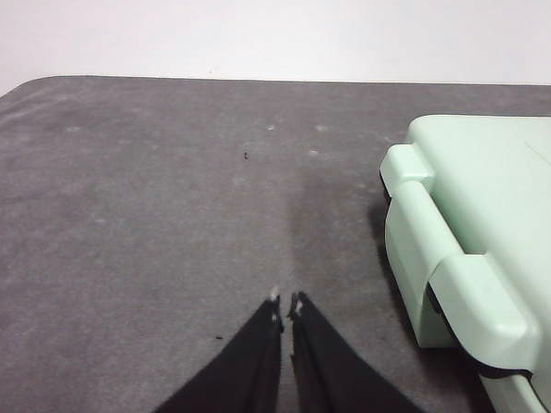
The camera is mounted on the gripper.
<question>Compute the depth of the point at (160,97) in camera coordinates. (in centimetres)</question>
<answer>60.6</answer>
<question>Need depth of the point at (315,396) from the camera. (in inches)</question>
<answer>3.2</answer>
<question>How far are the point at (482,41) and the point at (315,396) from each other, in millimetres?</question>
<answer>723</answer>
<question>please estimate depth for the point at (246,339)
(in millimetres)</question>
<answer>92</answer>
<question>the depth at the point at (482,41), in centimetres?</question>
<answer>65.8</answer>
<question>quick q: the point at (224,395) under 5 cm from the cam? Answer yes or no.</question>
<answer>No</answer>
